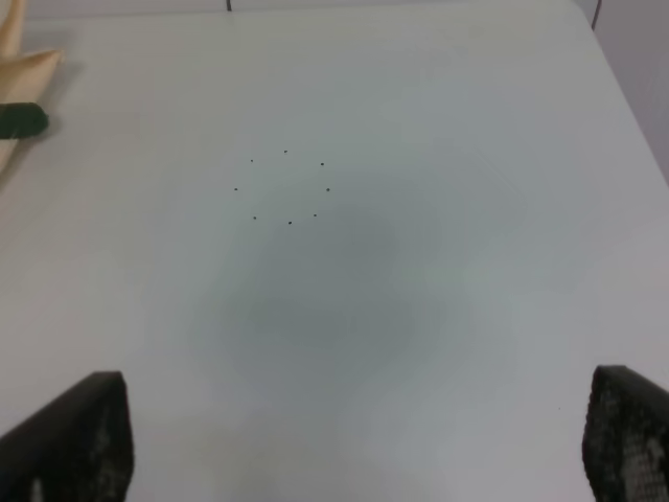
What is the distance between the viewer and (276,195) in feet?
1.670

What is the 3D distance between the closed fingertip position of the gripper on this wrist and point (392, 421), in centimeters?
27.3

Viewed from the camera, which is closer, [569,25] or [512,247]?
[512,247]

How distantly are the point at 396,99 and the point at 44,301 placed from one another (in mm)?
343

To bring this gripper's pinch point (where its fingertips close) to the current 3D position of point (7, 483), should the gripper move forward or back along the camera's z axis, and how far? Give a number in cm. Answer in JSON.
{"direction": "back", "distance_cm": 3.9}

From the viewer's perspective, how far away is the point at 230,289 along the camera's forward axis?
0.448 metres

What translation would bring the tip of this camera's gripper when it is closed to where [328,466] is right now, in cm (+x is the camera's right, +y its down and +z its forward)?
(-0.7, 9.3, 24.4)

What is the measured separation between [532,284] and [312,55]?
0.332 meters

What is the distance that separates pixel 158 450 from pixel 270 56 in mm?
409

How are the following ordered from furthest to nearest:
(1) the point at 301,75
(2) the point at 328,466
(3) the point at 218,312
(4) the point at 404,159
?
1. (1) the point at 301,75
2. (4) the point at 404,159
3. (3) the point at 218,312
4. (2) the point at 328,466

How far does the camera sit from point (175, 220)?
0.492 m

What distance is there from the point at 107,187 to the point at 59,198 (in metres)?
0.037

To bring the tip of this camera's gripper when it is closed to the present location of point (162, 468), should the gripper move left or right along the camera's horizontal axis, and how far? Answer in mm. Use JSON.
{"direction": "left", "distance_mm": 102}

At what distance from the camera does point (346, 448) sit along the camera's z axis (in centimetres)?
37.2

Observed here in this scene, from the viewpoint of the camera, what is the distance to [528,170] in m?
0.524

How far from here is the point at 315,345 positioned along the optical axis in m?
0.417

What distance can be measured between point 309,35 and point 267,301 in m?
0.341

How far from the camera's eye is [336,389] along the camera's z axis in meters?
0.396

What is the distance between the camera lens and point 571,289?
1.460ft

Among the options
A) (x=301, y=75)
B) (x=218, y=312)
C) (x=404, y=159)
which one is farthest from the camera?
(x=301, y=75)

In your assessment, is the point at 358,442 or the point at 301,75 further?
the point at 301,75

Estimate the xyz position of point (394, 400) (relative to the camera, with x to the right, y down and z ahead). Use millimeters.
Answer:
(35, 91, 391)

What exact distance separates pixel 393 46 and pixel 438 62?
0.051 m

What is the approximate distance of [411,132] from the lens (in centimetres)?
55.9

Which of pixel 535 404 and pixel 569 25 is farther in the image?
pixel 569 25

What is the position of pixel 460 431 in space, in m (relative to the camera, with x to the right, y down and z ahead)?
(0.073, 0.106, 0.378)

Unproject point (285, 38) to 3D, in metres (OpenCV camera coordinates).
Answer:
(-0.052, -0.220, 0.659)
